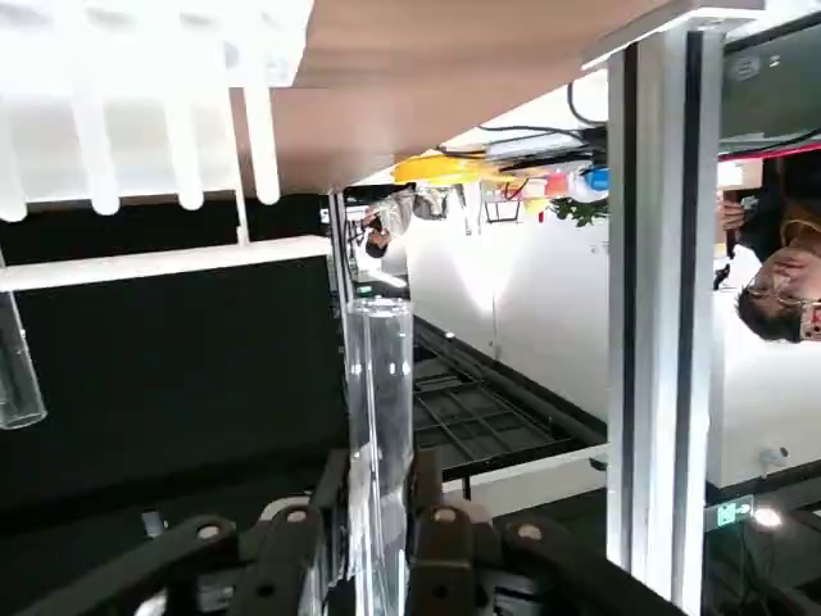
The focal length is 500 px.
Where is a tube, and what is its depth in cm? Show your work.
Location: (380, 324)
Edge pixels: (352, 457), (411, 457)
Size in the image = 411 - 352 = 59 px
Real size ≈ 1.7 cm
Distance = focal length · real size / size in the image = 500 · 1.7 / 59 = 14.4 cm
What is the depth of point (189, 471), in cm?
138.0
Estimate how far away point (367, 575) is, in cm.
14.4
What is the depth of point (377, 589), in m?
0.145
